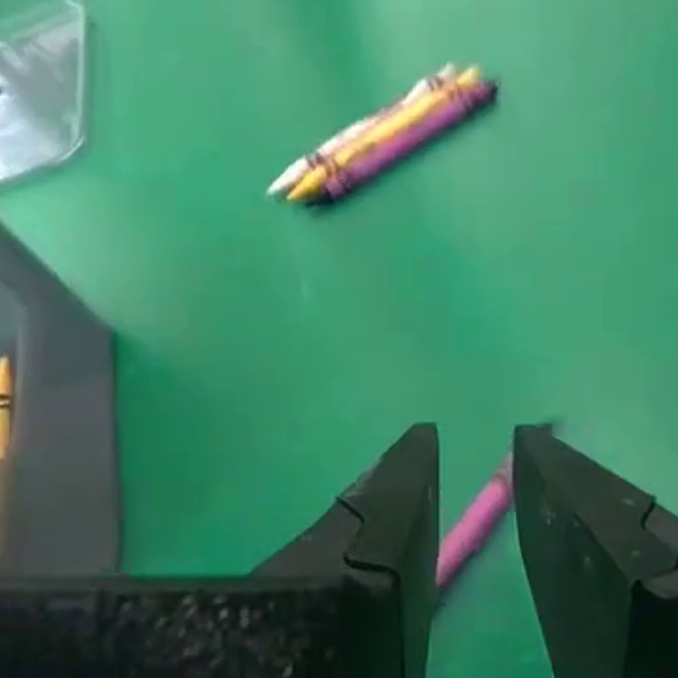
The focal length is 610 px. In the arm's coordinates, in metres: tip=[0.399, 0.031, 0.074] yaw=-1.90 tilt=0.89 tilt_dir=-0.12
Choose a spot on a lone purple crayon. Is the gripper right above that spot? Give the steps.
Lone purple crayon: pixel (473, 524)
Going straight down, the gripper lands at: (523, 539)
Offset right in the picture: about -0.013 m
Offset up in the picture: about 0.004 m
Picture right, in the arm's axes = (cos(yaw), sin(yaw)) = (cos(-1.90), sin(-1.90)) = (-0.323, -0.946)
Picture up, in the arm's axes = (-sin(yaw), cos(yaw)) = (0.946, -0.323)
Move = offset right * picture right + offset up * picture up = -0.013 * (-0.323, -0.946) + 0.004 * (0.946, -0.323) = (0.008, 0.011) m
Target = tip + move = (0.399, 0.031) + (0.008, 0.011) = (0.407, 0.042) m
Distance to move = sqrt(0.008^2 + 0.011^2) = 0.014 m
Lined up (within 0.02 m)? 0.014 < 0.02, so yes
